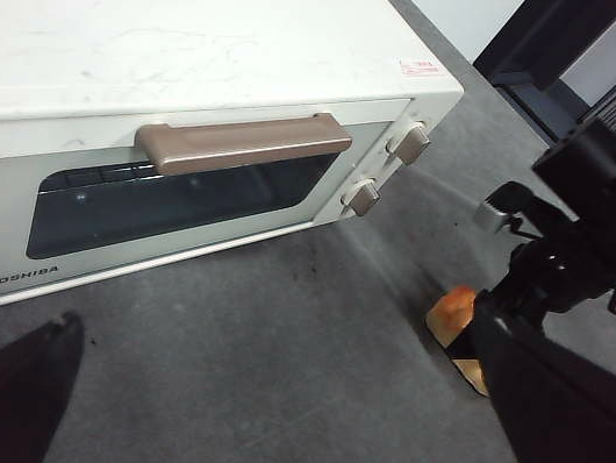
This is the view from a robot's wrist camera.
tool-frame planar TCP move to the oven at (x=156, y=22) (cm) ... left: 7, up: 6
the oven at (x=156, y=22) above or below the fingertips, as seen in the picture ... above
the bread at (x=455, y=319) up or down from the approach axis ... down
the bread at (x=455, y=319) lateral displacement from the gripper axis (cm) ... right: 17
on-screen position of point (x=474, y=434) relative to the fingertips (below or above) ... below
